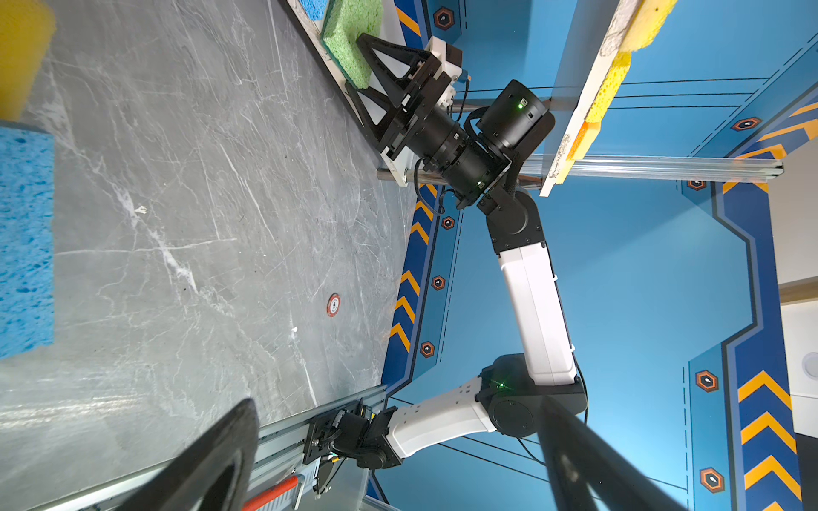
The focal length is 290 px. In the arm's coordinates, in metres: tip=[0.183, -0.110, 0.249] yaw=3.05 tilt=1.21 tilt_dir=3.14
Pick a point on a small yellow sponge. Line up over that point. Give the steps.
Small yellow sponge: pixel (649, 20)
Going straight down, the gripper lands at: (13, 286)
Gap right in the picture ≈ 0.250 m
Gap up in the picture ≈ 0.154 m
Picture right, in the arm's axes = (cos(yaw), sin(yaw)) = (cos(3.05), sin(3.05)) = (-0.996, 0.091)
Picture up, in the arm's axes = (-sin(yaw), cos(yaw)) = (-0.091, -0.996)
Move = gap right × picture right + gap up × picture up = 0.250 × (-0.996, 0.091) + 0.154 × (-0.091, -0.996) = (-0.263, -0.131) m
New position = tip + move = (0.183, -0.110) + (-0.263, -0.131) = (-0.080, -0.241) m
Length of the move = √((-0.263)² + (-0.131)²) = 0.294 m
Lined up before the move (within 0.02 m)? 0.294 ≥ 0.02, so no
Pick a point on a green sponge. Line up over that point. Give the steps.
Green sponge: pixel (353, 18)
Going straight down, the gripper lands at: (13, 286)
Gap right in the picture ≈ 0.290 m
Gap up in the picture ≈ 0.190 m
Picture right, in the arm's axes = (cos(yaw), sin(yaw)) = (cos(3.05), sin(3.05)) = (-0.996, 0.091)
Picture up, in the arm's axes = (-sin(yaw), cos(yaw)) = (-0.091, -0.996)
Move = gap right × picture right + gap up × picture up = 0.290 × (-0.996, 0.091) + 0.190 × (-0.091, -0.996) = (-0.306, -0.163) m
New position = tip + move = (0.183, -0.110) + (-0.306, -0.163) = (-0.123, -0.273) m
Length of the move = √((-0.306)² + (-0.163)²) = 0.347 m
Lined up before the move (within 0.02 m)? 0.347 ≥ 0.02, so no
